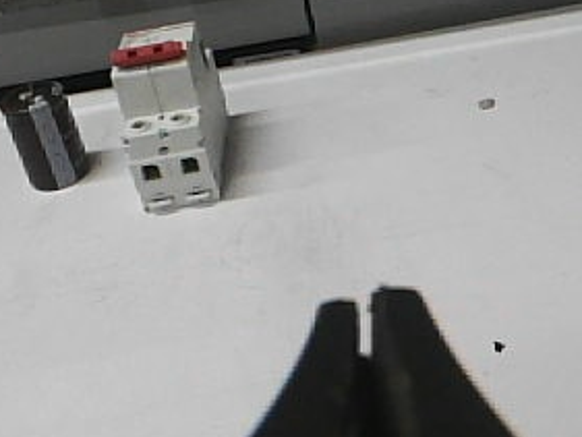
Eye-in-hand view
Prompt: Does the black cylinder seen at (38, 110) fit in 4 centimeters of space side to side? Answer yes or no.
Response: yes

